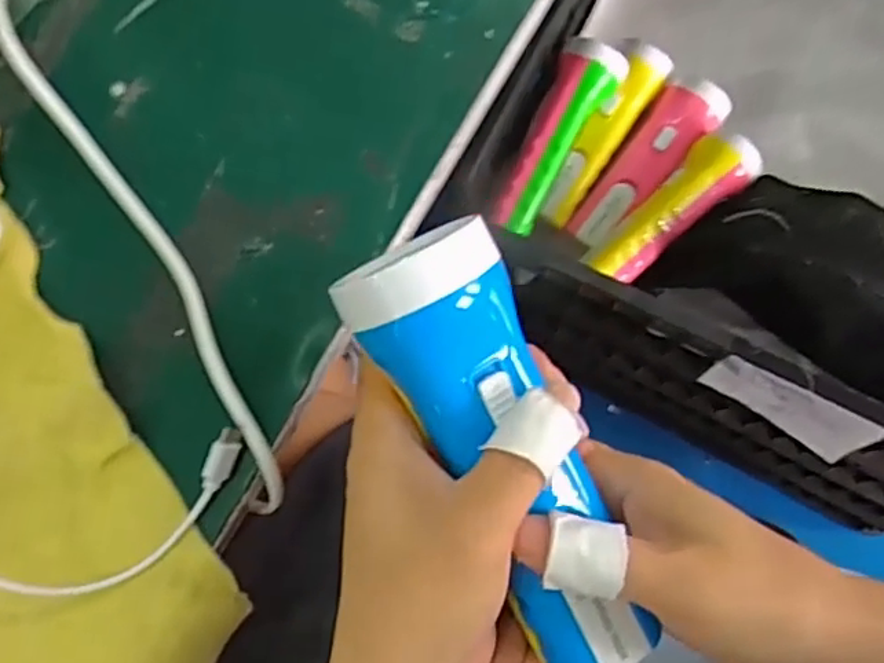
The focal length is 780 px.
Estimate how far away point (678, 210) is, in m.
0.579
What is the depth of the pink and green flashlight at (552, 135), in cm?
60.3
